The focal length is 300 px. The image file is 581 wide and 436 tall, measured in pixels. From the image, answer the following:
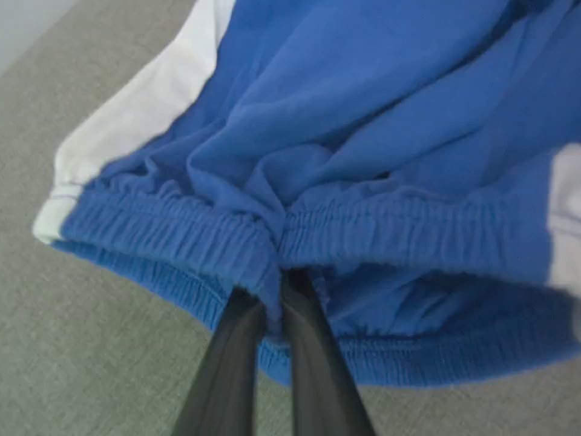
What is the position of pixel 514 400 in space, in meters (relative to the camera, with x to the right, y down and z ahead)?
(0.086, 0.071, 0.113)

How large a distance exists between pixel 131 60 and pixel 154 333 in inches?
6.85

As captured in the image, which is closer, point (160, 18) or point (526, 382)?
point (526, 382)

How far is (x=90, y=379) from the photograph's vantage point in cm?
12.0

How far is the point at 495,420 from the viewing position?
0.366ft

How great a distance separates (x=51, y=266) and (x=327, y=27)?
0.589 ft

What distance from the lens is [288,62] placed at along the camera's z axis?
139mm

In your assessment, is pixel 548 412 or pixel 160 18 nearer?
pixel 548 412

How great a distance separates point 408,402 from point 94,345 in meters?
0.13

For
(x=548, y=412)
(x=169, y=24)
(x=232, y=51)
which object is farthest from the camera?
(x=169, y=24)

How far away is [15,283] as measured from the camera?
139mm

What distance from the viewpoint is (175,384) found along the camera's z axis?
0.12 meters

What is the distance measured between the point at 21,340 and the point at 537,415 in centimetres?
22.1

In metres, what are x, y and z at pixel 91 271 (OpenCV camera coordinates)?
(-0.094, 0.025, 0.136)

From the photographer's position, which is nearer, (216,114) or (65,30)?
(216,114)

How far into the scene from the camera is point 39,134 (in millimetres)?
176

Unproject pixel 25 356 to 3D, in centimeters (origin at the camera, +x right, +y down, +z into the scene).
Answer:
(-11.9, 6.3, 12.6)

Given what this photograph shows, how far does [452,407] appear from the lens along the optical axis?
0.368 feet

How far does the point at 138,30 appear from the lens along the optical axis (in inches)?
7.89

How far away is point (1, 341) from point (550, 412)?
0.24 meters

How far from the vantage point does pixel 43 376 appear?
0.401 ft

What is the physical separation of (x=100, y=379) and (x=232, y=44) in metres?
0.18

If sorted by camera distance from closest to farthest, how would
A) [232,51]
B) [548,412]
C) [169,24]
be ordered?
[548,412], [232,51], [169,24]
